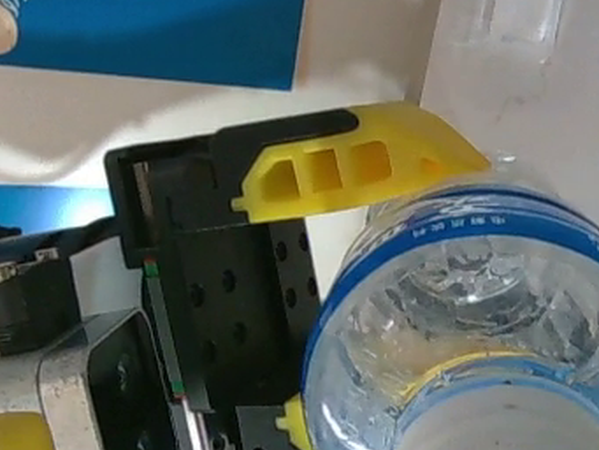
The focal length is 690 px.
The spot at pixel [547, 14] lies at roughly 54.7 cm from the camera.
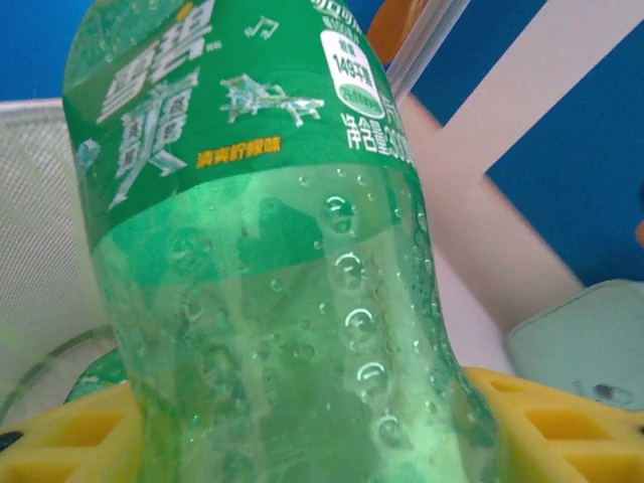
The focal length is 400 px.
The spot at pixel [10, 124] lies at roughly 20.1 cm from the camera.
